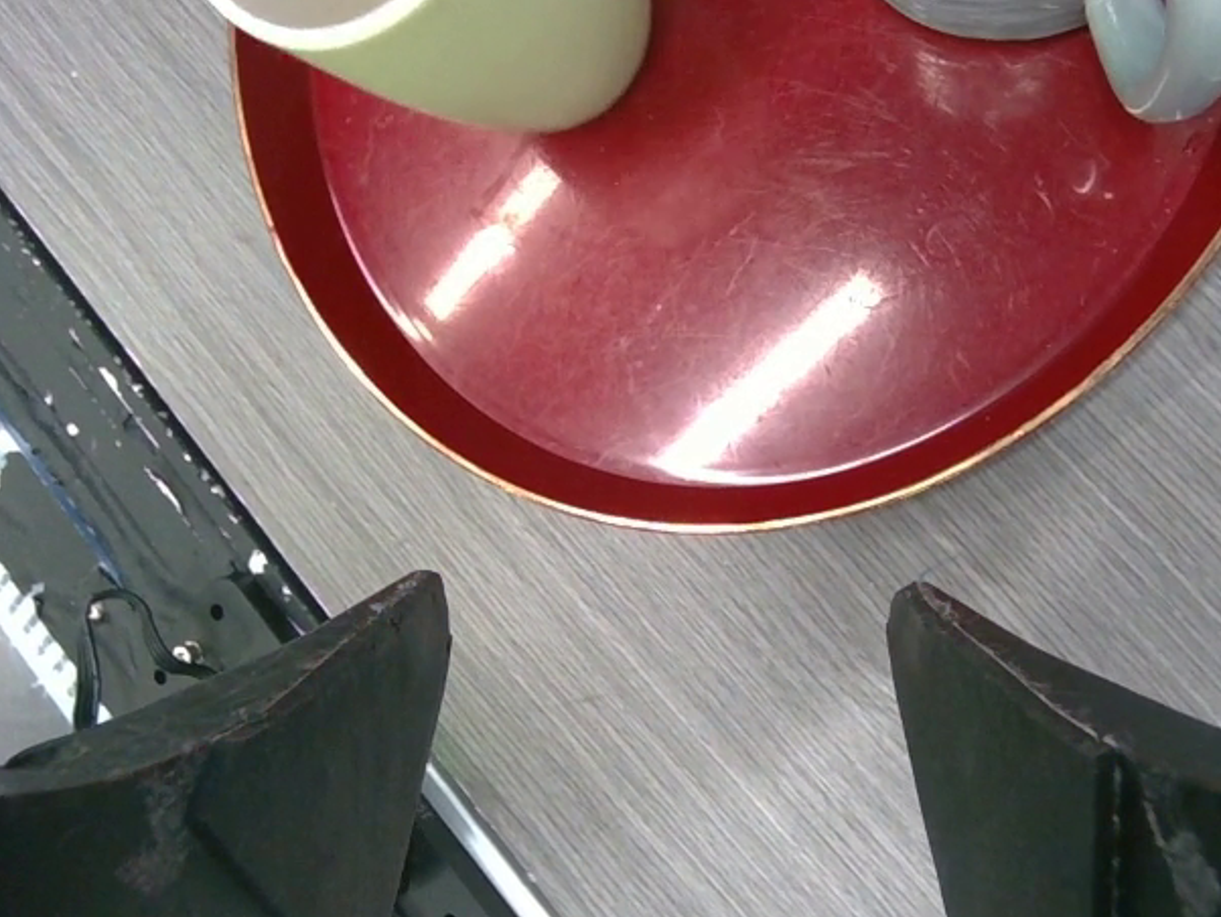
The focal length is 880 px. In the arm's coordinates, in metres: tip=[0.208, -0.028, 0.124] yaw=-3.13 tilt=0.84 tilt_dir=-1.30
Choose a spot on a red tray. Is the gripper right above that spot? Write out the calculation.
Red tray: pixel (721, 307)
Going straight down, the gripper lands at: (761, 539)
Offset right in the image ~ -0.018 m
Offset up in the image ~ 0.066 m
Image right, in the arm's axes = (cos(yaw), sin(yaw)) = (cos(-3.13), sin(-3.13)) = (-1.000, -0.012)
Image up, in the arm's axes = (-sin(yaw), cos(yaw)) = (0.012, -1.000)
Move = offset right * image right + offset up * image up = -0.018 * (-1.000, -0.012) + 0.066 * (0.012, -1.000) = (0.019, -0.066) m
Goal = tip + move = (0.208, -0.028) + (0.019, -0.066) = (0.227, -0.094) m
Distance to move = sqrt(0.019**2 + (-0.066)**2) = 0.069 m
Lined up (within 0.02 m)? 0.069 >= 0.02, so no
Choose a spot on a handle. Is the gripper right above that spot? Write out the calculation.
Handle: pixel (1175, 43)
Going straight down, the gripper lands at: (761, 539)
Offset right in the image ~ 0.087 m
Offset up in the image ~ 0.104 m
Image right, in the arm's axes = (cos(yaw), sin(yaw)) = (cos(-3.13), sin(-3.13)) = (-1.000, -0.012)
Image up, in the arm's axes = (-sin(yaw), cos(yaw)) = (0.012, -1.000)
Move = offset right * image right + offset up * image up = 0.087 * (-1.000, -0.012) + 0.104 * (0.012, -1.000) = (-0.086, -0.105) m
Goal = tip + move = (0.208, -0.028) + (-0.086, -0.105) = (0.122, -0.133) m
Distance to move = sqrt((-0.086)**2 + (-0.105)**2) = 0.136 m
Lined up (within 0.02 m)? 0.136 >= 0.02, so no
